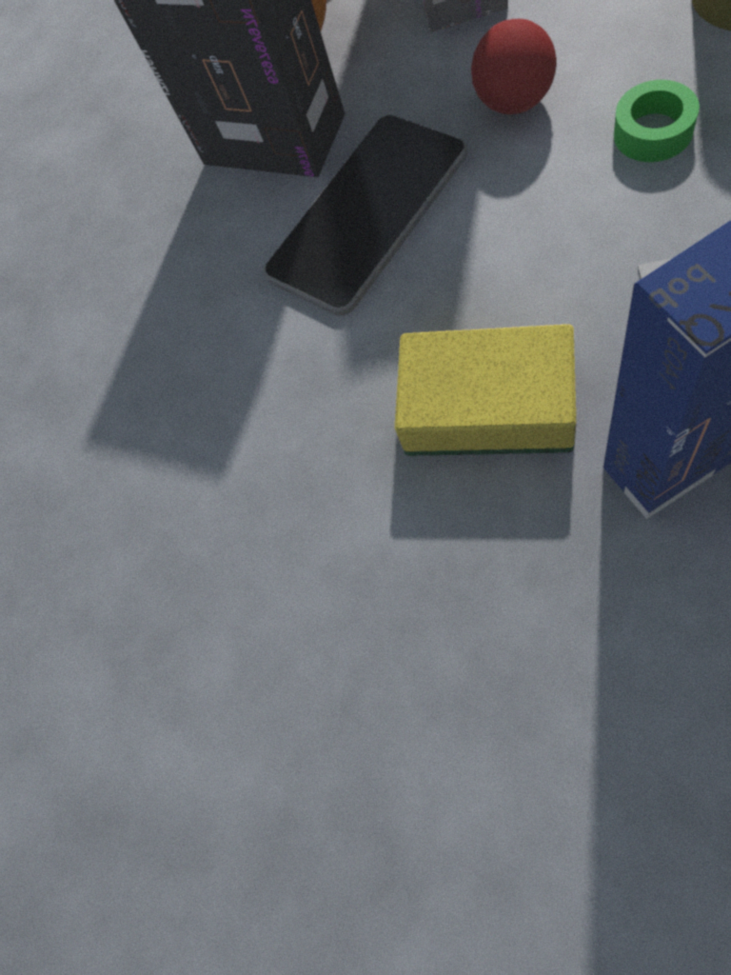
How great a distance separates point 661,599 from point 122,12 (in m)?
0.47

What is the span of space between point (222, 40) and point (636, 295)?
1.090ft

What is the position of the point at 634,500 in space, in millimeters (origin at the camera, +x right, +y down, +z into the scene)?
(146, 7, 416)

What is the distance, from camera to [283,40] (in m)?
0.47

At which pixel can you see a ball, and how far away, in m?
(513, 66), 0.493 m

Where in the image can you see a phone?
(365, 213)

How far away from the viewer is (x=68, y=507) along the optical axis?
50.1 cm

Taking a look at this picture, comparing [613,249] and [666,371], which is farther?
[613,249]

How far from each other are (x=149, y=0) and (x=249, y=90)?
0.246ft

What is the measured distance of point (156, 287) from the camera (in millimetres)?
554

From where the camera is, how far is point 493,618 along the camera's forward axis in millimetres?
415

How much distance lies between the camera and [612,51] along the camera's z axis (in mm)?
541

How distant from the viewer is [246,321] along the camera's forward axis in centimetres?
52.5

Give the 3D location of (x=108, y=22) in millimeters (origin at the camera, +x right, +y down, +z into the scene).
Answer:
(-226, -410, 678)

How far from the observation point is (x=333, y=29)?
2.006ft

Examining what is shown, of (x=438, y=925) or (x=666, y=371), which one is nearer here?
(x=666, y=371)

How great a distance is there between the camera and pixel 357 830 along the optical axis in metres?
0.39

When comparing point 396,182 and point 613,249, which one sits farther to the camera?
point 396,182

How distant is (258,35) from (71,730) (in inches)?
16.61
